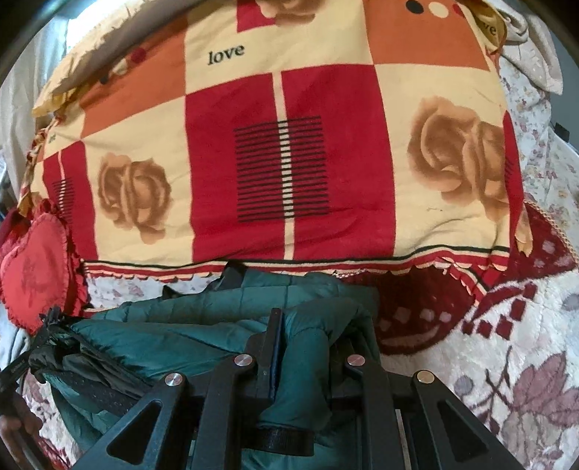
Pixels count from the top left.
From where the picture was taken, pixel column 288, row 105 is about 27 centimeters away.
Between pixel column 188, row 293 and pixel column 458, row 295, the object deeper in the scene is pixel column 188, row 293.
The straight-line distance between pixel column 454, row 94 and pixel column 288, row 105 is 23 centimeters.
